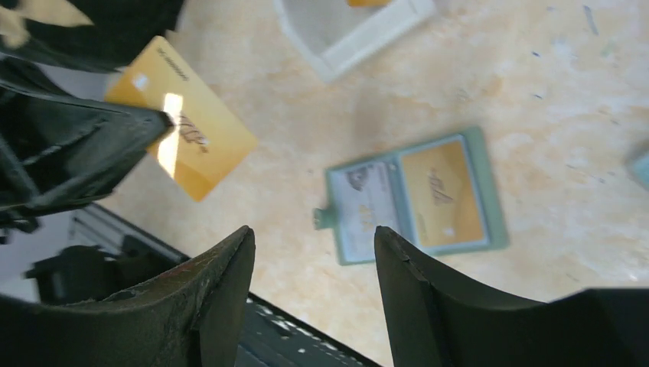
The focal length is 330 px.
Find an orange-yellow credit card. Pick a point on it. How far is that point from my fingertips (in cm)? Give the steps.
Where the fingertips would meet: pixel (315, 231), depth ≈ 14.9 cm
Orange-yellow credit card: pixel (210, 141), depth ≈ 19.0 cm
Ahead = object depth - fingertip depth = 19.0 - 14.9 = 4.1 cm
Right of the fingertips ≈ -6.2 cm
Down from the fingertips ≈ -4.6 cm
Total distance = √(ahead² + right² + down²) = √(4.1² + (-6.2)² + (-4.6)²) = 8.7 cm
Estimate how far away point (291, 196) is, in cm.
38.8
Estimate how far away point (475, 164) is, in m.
0.280
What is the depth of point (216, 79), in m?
0.464
